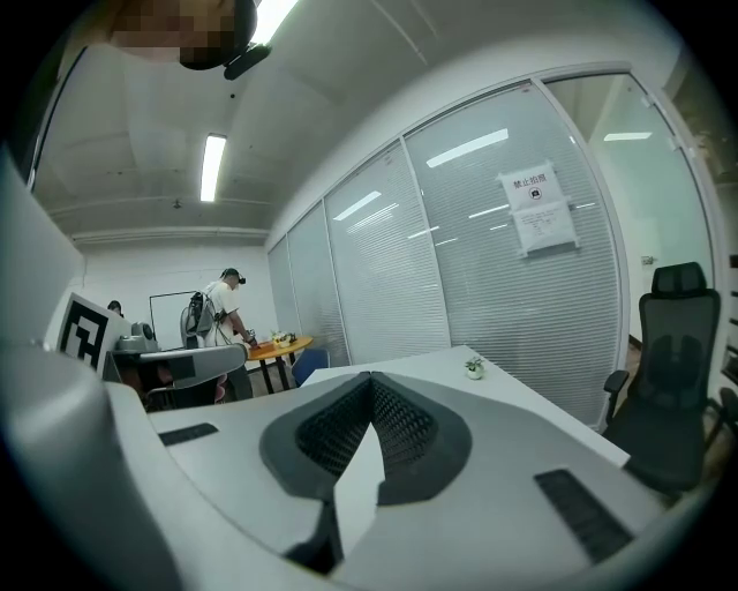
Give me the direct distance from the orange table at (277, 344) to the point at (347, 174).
~2.10 metres.
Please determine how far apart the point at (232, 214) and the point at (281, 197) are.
~1.55 metres.
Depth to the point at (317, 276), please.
~2.18 metres.
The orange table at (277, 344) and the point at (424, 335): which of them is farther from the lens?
The orange table at (277, 344).
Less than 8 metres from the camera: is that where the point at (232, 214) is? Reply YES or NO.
YES.
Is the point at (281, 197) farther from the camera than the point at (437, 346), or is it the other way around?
The point at (281, 197).
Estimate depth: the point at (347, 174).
~1.61 metres.
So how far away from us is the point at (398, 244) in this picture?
~1.34 metres.
